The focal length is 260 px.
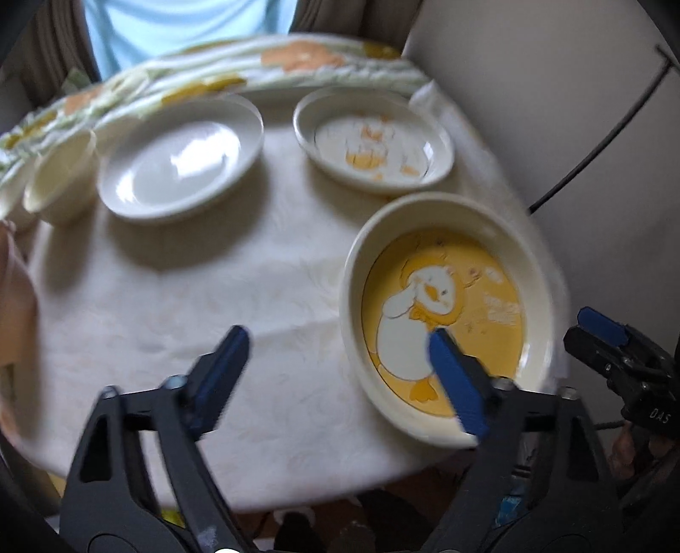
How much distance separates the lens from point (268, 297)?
19.0 cm

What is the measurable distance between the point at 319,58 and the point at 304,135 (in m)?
0.777

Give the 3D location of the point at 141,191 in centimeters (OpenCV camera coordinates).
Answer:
(-20.6, -7.3, 20.7)

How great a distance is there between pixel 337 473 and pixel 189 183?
11.10 inches

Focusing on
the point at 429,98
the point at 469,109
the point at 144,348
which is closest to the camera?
the point at 144,348

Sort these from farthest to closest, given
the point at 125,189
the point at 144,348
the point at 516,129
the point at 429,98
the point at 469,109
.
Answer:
the point at 469,109, the point at 516,129, the point at 429,98, the point at 125,189, the point at 144,348

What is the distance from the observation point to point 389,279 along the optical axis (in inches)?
8.04

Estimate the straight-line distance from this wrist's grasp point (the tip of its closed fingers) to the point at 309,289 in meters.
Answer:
0.073

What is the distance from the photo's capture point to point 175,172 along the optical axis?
0.224 metres

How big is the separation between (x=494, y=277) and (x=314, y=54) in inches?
38.87

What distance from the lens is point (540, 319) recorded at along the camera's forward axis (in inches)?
7.21

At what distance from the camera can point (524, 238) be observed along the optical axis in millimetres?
215

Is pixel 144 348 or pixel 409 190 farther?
pixel 409 190

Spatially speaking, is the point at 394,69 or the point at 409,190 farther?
the point at 394,69

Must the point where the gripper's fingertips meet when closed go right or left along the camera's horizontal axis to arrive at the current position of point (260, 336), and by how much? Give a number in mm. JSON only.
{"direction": "left", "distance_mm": 56}

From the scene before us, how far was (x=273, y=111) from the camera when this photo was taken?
27.9 cm

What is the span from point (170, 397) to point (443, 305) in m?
0.198

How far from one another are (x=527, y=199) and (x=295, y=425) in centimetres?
82.9

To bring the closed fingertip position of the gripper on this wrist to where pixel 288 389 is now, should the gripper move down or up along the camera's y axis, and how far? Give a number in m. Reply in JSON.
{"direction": "down", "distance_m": 0.053}

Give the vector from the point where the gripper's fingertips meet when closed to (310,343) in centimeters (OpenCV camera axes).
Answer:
(-2.1, 2.3, 5.0)

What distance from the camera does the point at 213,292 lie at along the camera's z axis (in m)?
0.182

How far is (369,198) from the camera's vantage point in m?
0.249

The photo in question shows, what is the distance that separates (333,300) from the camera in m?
0.198

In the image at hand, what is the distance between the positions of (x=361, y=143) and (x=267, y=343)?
238mm

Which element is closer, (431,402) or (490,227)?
(431,402)

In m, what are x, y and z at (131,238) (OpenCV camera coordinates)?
(-0.193, -0.022, 0.185)

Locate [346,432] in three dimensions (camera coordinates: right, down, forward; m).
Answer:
(0.005, 0.118, 0.154)
